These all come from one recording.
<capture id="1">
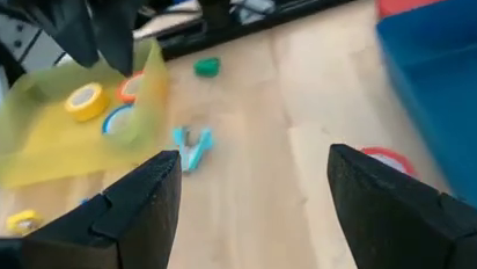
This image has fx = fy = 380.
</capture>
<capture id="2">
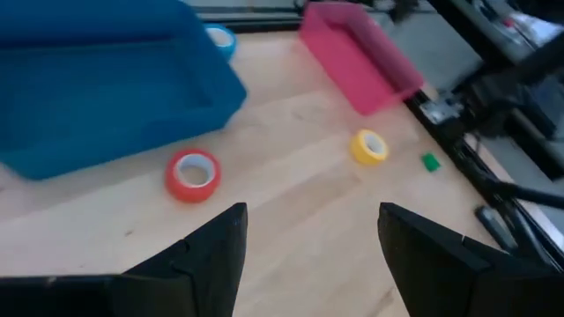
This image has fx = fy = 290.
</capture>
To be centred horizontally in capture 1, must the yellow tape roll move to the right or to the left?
right
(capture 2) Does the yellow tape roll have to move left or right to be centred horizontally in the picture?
left
